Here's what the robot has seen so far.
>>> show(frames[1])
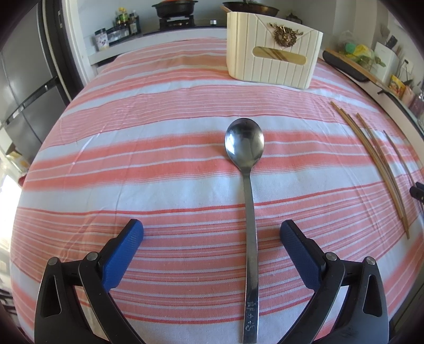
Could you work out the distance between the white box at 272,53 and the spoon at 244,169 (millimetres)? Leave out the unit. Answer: 208
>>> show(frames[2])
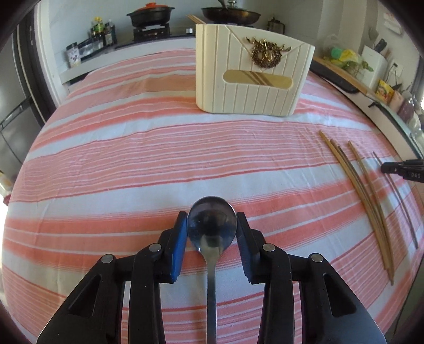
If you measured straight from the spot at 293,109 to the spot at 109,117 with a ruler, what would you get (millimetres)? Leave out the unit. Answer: 284
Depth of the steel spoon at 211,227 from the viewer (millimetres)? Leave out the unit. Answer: 99
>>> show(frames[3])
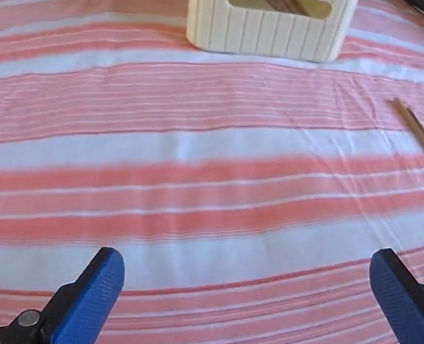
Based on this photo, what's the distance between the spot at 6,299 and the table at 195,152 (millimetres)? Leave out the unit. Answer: 143
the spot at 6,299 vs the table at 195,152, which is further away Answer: table at 195,152
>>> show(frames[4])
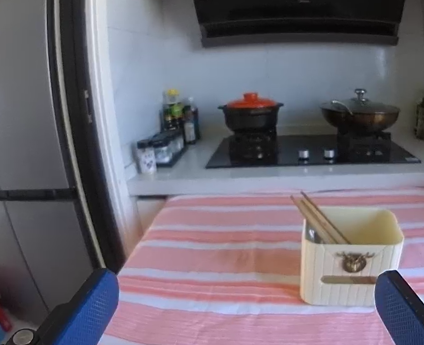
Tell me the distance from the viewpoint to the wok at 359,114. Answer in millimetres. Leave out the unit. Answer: 937
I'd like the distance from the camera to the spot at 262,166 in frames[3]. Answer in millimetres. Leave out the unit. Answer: 199
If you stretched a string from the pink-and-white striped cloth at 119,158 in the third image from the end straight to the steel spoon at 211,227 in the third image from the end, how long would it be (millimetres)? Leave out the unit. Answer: 128
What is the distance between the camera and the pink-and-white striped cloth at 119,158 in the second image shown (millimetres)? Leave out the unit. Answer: 160
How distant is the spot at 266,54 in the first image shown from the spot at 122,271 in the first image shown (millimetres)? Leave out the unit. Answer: 305
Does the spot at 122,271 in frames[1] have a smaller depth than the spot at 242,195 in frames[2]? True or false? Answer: true
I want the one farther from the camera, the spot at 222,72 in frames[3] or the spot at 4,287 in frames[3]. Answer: spot at 222,72 in frames[3]
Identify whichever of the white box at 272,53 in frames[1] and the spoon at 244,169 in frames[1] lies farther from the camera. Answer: white box
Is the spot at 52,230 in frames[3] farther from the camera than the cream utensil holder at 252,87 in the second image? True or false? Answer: false
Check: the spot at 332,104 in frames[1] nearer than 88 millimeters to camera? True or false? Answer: false
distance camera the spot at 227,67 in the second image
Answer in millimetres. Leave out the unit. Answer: 162
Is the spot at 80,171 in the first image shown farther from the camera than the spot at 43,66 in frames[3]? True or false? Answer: false
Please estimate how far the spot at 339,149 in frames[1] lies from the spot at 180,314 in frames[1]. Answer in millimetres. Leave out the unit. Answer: 224
